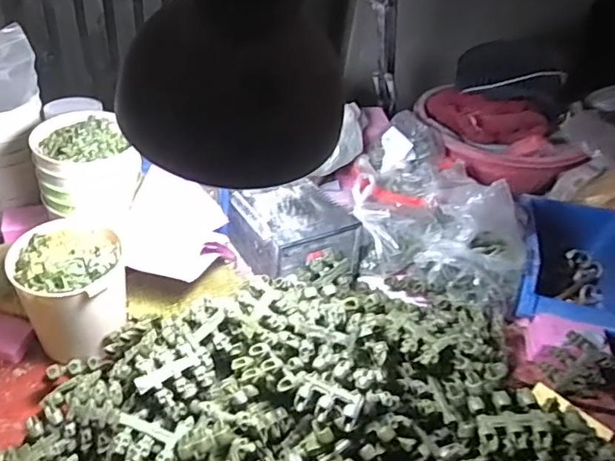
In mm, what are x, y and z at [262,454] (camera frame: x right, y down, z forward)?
(-40, 192, 442)

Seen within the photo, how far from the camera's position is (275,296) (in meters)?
0.510

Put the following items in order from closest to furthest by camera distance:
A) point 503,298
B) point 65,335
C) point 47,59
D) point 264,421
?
point 264,421 < point 65,335 < point 503,298 < point 47,59

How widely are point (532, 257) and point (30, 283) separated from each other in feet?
1.806

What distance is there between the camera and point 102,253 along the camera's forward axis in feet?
1.624

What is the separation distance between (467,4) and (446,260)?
88.2 cm

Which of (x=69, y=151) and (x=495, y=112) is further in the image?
(x=495, y=112)

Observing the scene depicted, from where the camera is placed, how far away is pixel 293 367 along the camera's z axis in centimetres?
47.8

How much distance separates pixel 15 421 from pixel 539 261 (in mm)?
592

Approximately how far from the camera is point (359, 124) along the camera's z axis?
762 mm

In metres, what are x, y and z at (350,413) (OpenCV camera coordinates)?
(0.032, 0.148, 0.431)

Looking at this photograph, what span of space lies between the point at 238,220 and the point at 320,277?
0.130m

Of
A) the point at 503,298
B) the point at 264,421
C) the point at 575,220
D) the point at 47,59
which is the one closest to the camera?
the point at 264,421

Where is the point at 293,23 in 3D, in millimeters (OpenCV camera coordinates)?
(-10, -116, 304)

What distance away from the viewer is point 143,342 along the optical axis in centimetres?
46.3

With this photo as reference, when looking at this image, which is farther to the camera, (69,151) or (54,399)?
(69,151)

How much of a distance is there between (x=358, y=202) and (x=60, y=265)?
0.388m

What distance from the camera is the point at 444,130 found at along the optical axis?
832mm

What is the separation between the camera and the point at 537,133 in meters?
0.822

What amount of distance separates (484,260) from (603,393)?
0.586ft

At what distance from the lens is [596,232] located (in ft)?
2.466

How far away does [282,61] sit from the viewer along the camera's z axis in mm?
315
